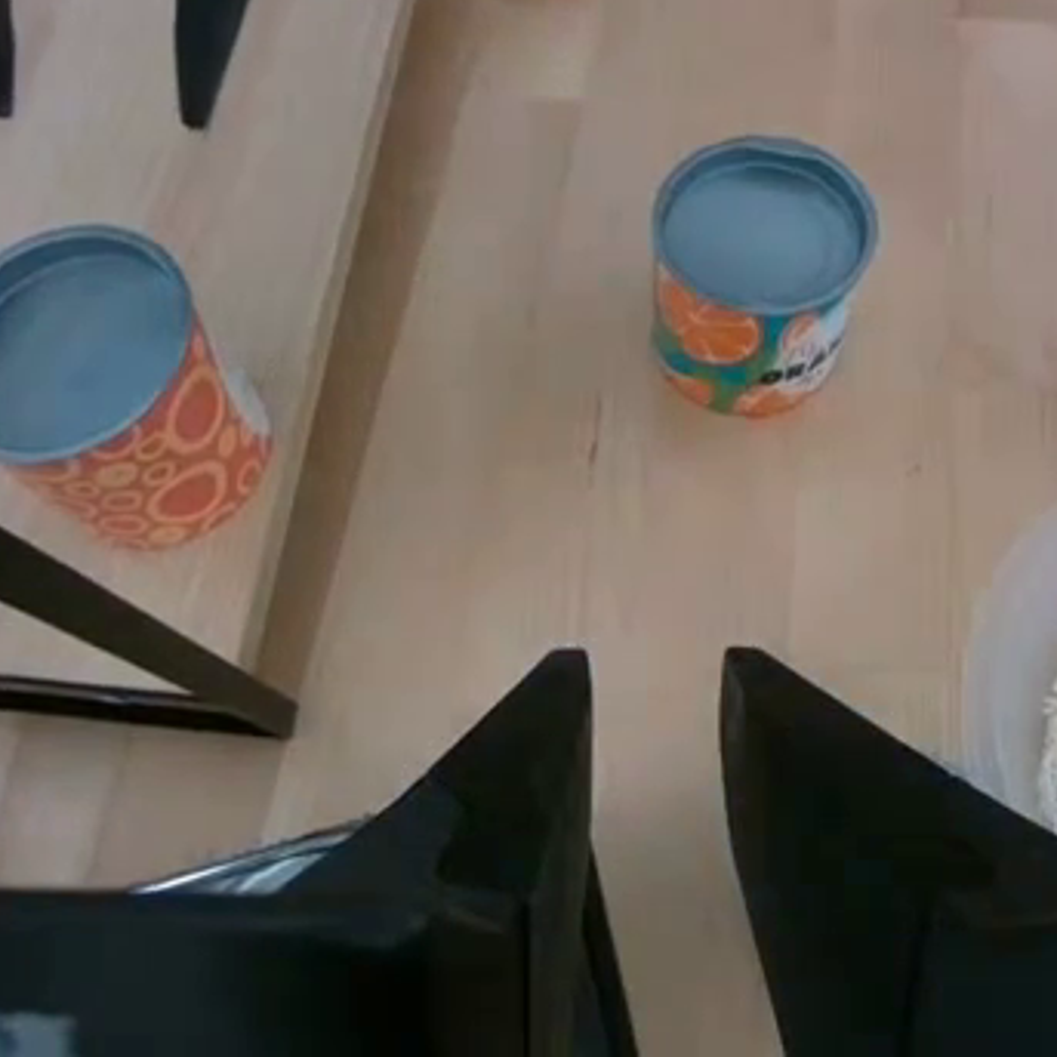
If this photo were mirrored horizontally, would the orange-sided can at (x=87, y=389) appear to the left or right of the tomato can at (x=765, y=220)? right
After a 90-degree counterclockwise rotation of the image, is the orange-sided can at (x=87, y=389) positioned above or below the tomato can at (x=765, y=220)? below
